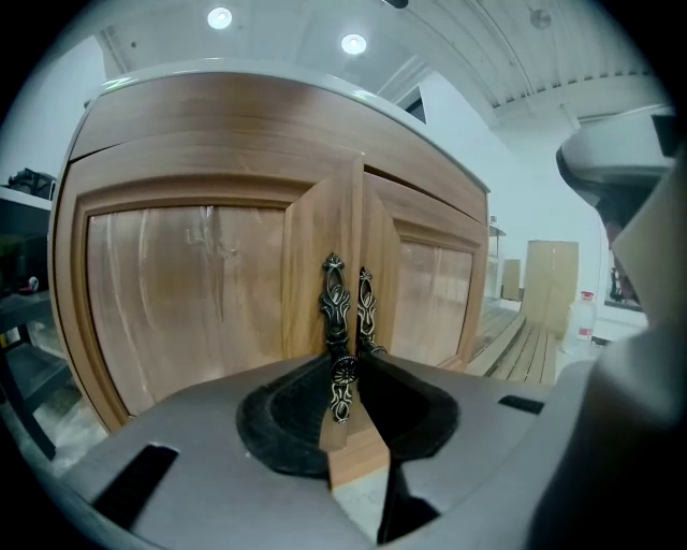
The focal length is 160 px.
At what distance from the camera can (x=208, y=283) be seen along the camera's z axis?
84 mm

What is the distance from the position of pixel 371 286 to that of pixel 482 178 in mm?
291

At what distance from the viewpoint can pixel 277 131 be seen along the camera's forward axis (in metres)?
0.09

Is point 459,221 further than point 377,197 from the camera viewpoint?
Yes

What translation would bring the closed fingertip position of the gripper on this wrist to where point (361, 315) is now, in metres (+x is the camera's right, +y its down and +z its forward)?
(0.004, -0.024, 0.002)

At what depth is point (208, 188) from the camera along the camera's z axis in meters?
0.07

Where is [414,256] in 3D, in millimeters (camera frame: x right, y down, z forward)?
(64, -16, 141)

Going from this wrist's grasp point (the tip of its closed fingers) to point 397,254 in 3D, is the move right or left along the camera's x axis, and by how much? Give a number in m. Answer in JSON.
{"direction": "right", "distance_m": 0.035}

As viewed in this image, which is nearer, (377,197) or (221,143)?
(221,143)

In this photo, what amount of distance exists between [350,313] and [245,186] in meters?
0.11

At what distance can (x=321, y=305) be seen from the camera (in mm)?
104

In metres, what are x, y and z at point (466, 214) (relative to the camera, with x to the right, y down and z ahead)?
(0.178, -0.087, 0.198)

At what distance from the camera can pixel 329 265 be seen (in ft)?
0.34

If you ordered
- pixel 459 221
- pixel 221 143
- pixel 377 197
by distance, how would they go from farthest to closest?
pixel 459 221 → pixel 377 197 → pixel 221 143

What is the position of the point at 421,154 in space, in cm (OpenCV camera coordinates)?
(8.2, -12.9, 14.2)

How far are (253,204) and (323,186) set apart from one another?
48mm

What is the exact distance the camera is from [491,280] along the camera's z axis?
148.2 cm

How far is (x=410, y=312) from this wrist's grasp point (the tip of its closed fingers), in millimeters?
68

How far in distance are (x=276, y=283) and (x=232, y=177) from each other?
0.07 meters

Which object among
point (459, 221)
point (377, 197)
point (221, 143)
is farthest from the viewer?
point (459, 221)

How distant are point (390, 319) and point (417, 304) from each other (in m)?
0.04

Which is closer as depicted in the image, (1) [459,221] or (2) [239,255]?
(2) [239,255]

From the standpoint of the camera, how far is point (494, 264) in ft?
4.67

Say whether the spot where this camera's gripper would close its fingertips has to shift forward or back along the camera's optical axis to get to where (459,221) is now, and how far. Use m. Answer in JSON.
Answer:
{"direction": "forward", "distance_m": 0.061}

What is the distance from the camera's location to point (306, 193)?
10.0 cm

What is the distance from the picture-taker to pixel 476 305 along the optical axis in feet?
0.77

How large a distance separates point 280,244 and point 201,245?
51mm
